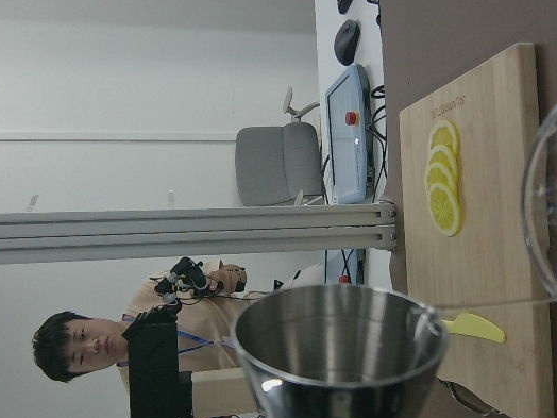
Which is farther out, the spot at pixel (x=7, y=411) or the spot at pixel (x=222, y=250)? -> the spot at pixel (x=7, y=411)
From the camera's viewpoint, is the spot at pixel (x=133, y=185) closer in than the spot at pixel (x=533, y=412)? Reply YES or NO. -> NO
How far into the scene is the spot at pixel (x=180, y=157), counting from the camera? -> 2.60m
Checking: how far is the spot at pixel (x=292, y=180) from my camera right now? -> 2.47m
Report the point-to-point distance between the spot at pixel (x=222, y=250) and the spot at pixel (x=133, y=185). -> 2.01m
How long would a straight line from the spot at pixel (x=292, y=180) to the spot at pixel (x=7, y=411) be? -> 1.72m
